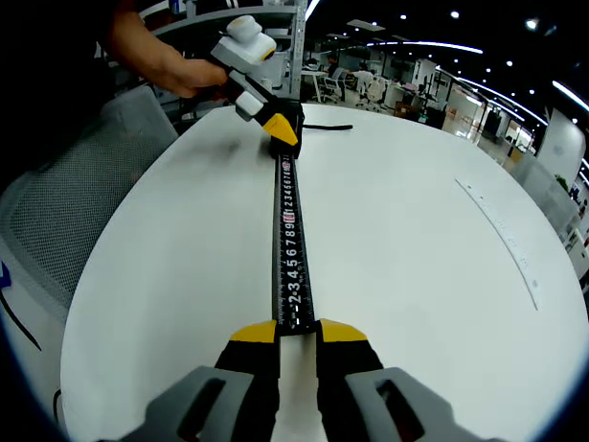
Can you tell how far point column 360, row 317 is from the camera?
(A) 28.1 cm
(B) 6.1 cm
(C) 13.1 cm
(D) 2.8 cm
(C) 13.1 cm
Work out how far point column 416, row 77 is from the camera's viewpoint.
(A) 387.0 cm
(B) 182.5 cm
(A) 387.0 cm
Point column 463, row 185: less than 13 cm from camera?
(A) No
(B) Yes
(A) No
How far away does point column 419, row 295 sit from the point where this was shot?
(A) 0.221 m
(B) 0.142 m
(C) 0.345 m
(B) 0.142 m
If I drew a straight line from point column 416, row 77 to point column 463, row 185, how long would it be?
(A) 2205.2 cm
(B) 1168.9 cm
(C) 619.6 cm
(C) 619.6 cm
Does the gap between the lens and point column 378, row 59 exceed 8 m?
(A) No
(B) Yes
(A) No
